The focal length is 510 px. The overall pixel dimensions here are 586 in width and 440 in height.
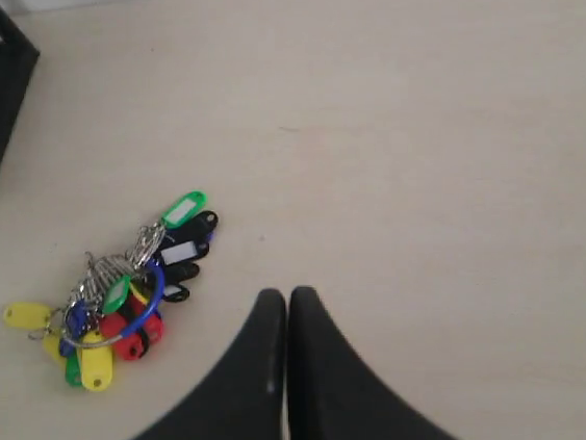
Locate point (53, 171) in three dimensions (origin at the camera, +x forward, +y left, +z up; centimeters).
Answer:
(53.3, 24.8, 5.1)

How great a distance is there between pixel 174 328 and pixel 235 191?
132 millimetres

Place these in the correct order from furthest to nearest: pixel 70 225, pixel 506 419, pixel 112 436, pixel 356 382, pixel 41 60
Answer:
pixel 41 60
pixel 70 225
pixel 112 436
pixel 506 419
pixel 356 382

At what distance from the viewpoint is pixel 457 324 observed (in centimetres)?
38.0

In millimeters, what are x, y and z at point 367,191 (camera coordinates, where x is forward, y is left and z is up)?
(448, -66, 25)

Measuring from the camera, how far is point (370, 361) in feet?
1.247

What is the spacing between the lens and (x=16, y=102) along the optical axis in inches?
23.18

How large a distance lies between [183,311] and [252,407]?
36.9 cm

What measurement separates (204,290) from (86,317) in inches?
3.69

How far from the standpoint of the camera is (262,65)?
55.0cm

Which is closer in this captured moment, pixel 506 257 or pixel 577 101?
pixel 506 257

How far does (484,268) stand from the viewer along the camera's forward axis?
395mm

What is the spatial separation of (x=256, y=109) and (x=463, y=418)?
0.333 meters

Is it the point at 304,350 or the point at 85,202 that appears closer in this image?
the point at 304,350

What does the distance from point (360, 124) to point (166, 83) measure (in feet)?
0.752

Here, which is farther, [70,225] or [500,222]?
[70,225]

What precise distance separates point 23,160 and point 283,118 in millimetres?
284

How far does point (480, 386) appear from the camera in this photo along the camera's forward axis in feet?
1.176

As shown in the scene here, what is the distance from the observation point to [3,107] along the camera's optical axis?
0.573m

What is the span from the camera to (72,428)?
40.1cm

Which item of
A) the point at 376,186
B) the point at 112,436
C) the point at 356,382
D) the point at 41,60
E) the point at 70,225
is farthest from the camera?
the point at 41,60

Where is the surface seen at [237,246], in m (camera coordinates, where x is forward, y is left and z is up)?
(0.447, 0.048, -0.022)

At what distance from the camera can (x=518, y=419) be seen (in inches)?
13.57
